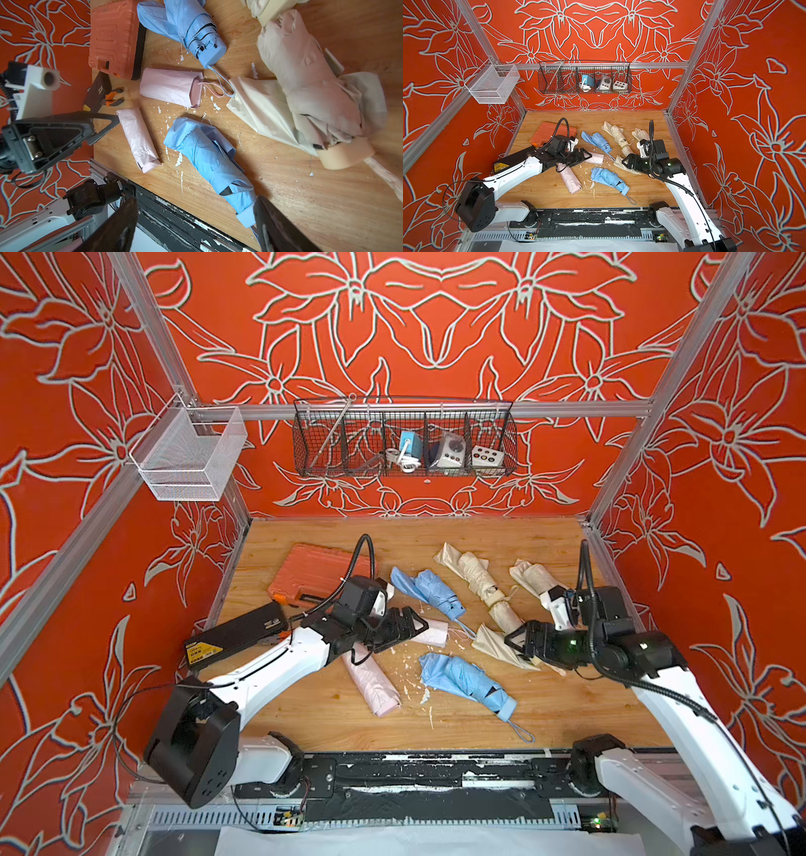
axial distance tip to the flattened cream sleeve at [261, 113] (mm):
136
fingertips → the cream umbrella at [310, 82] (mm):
166
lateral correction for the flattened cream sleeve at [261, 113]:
right
